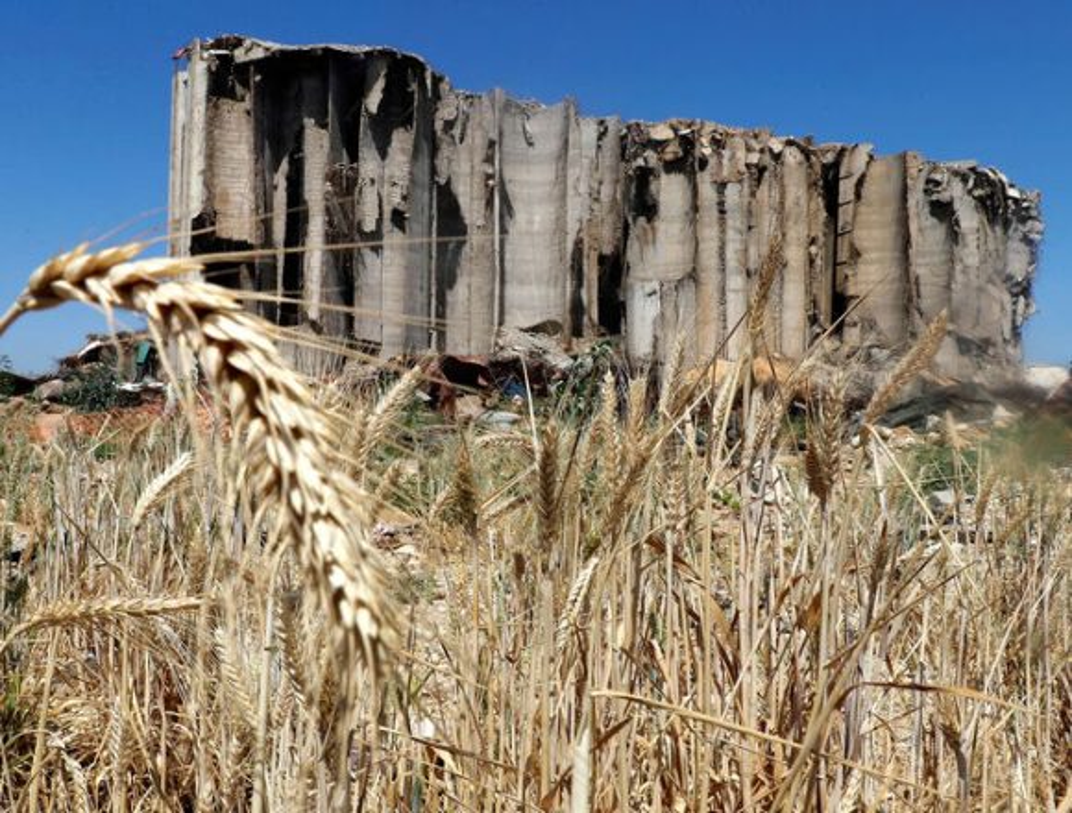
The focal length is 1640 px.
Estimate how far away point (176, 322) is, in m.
1.225
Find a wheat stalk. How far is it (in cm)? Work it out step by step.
Location: (159, 486)
Opposite edges: (130, 521), (189, 453)
Size in pixels = sqrt((189 - 130)^2 + (521 - 453)^2) = 90 px
True size: about 8.0 cm
Distance = focal length * true size / size in pixels = 1640 * 8.0 / 90 = 145.8 cm
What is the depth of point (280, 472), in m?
1.226
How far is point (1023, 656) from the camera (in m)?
1.535
